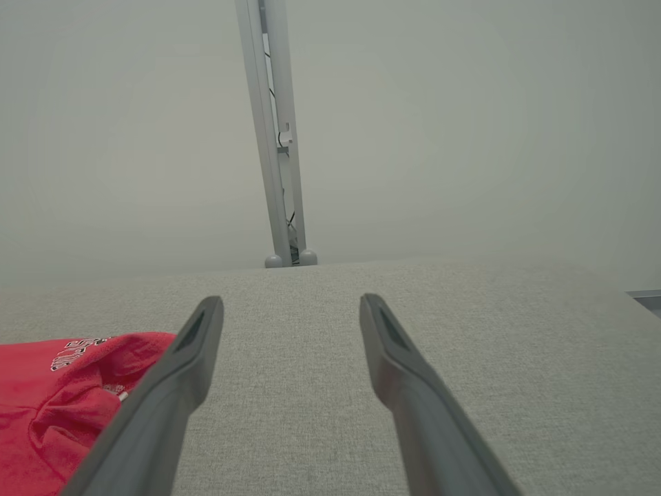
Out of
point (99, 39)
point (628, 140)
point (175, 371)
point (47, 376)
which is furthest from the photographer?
point (628, 140)

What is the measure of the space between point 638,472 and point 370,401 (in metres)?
0.160

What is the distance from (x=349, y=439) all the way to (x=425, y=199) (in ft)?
1.902

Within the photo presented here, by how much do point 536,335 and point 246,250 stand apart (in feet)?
1.832

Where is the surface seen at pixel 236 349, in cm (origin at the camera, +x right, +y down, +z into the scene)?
(-8.4, 9.1, 29.2)

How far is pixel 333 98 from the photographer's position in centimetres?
63.2

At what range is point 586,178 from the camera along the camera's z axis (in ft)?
2.360

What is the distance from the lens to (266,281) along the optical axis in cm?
41.8

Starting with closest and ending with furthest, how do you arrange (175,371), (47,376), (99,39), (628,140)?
1. (175,371)
2. (47,376)
3. (99,39)
4. (628,140)

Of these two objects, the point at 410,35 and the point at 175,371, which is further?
the point at 410,35

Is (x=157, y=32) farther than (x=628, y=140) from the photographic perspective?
No

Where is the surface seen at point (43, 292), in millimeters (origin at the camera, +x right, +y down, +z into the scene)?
(-396, 60, 416)

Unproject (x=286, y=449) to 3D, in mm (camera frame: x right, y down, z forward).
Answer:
(-28, 131, 208)

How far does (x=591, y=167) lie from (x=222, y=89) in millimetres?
705

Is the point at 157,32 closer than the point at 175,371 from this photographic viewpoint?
No

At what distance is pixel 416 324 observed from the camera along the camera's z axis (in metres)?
0.326

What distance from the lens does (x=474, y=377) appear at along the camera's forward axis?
0.267 m

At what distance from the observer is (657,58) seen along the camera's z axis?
0.634 m

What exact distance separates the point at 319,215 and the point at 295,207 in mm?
54

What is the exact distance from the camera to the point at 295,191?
0.698 m

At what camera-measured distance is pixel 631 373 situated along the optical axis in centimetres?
27.5

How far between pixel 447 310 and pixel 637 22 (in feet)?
2.074

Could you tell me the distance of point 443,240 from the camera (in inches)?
30.05
